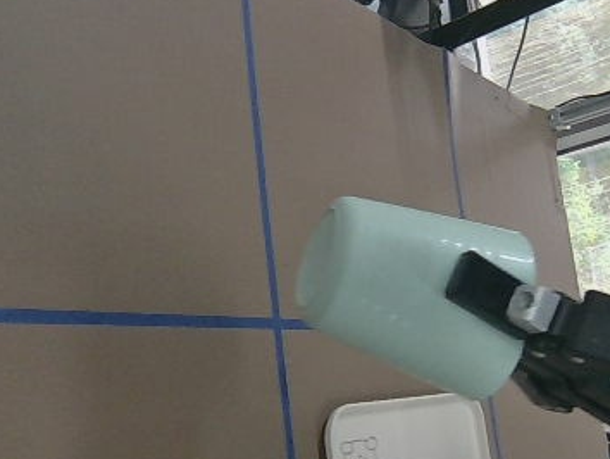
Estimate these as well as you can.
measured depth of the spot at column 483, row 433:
84.8 centimeters
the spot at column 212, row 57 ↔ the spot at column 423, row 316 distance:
39.7 centimeters
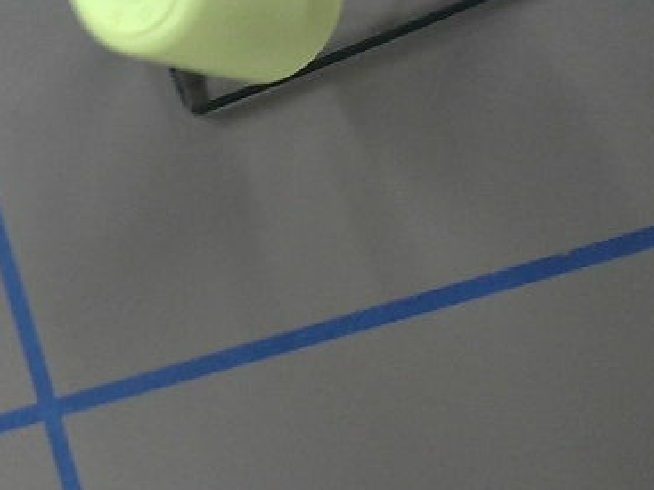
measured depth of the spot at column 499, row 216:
39.8 centimeters
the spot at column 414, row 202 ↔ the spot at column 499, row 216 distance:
4.0 centimeters
